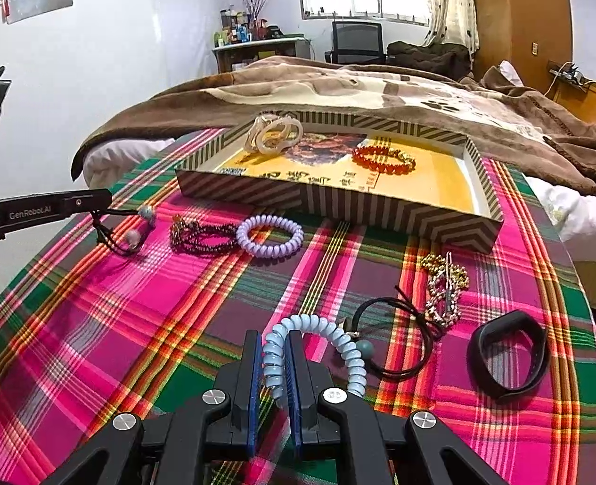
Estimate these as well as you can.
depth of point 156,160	42cm
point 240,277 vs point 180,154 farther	point 180,154
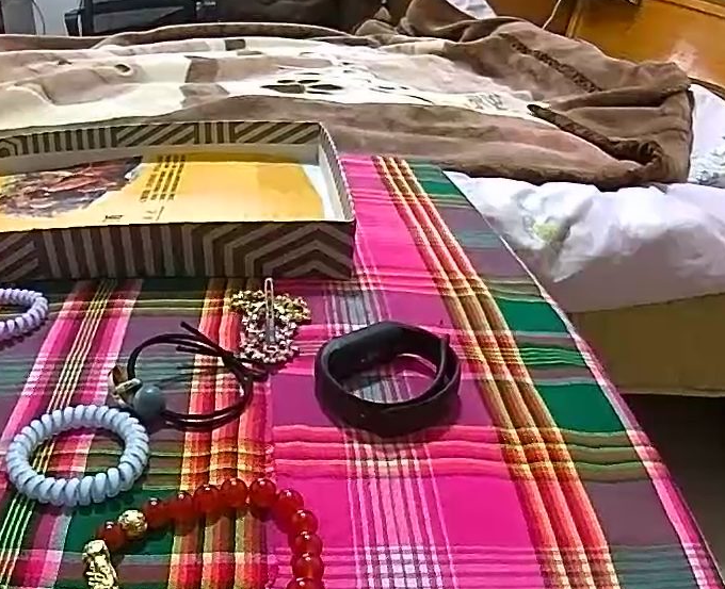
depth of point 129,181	49cm
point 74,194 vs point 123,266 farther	point 74,194
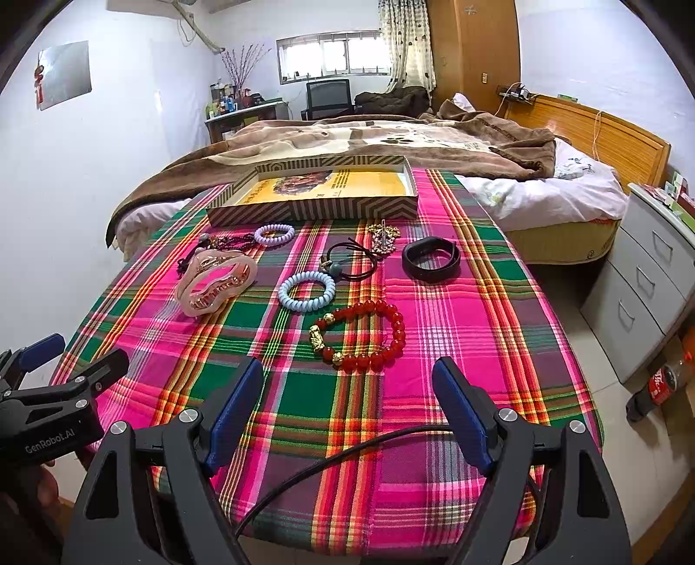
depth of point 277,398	18cm
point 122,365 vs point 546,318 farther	point 546,318
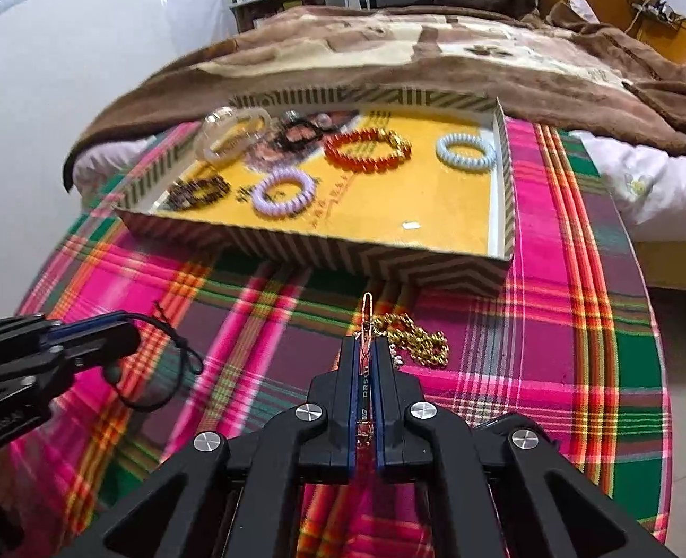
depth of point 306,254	20cm
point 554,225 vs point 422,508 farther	point 554,225
